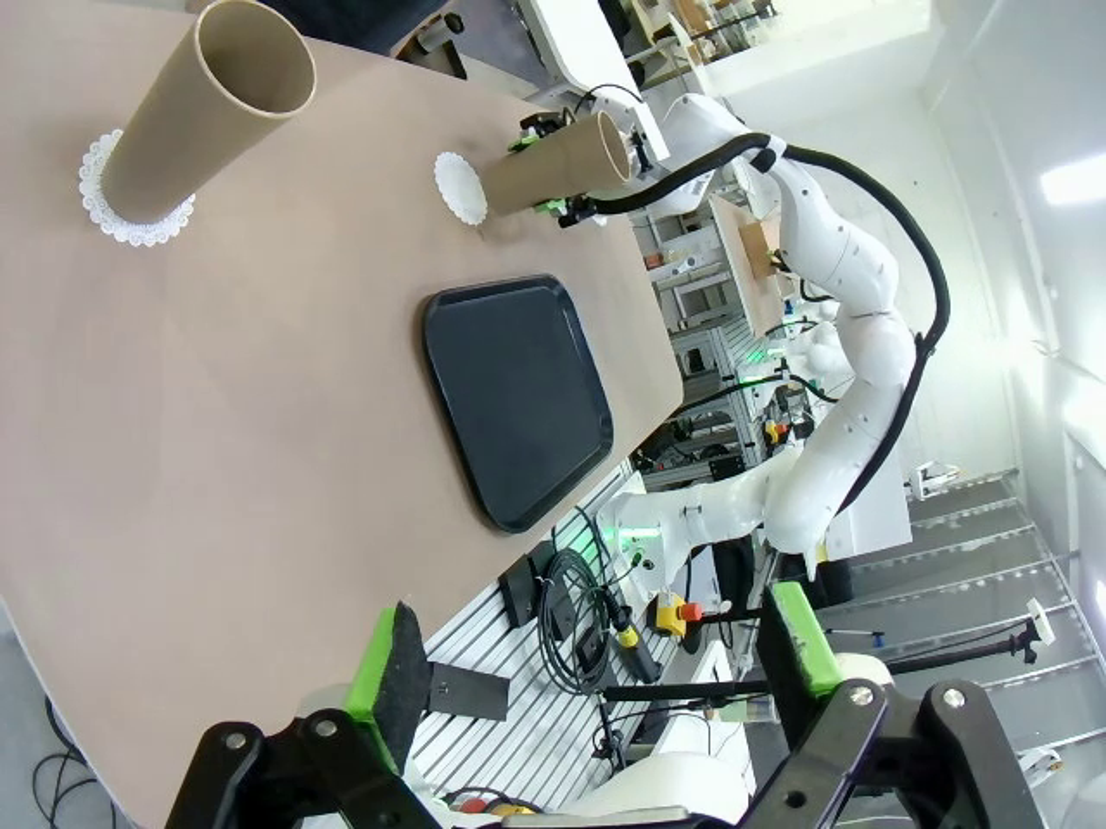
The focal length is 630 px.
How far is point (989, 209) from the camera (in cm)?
357.4
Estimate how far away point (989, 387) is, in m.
4.120
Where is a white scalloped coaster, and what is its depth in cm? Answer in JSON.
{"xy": [95, 183], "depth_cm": 32.8}
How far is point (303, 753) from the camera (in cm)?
9.5
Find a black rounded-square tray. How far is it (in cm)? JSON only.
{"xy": [519, 399], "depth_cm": 72.2}
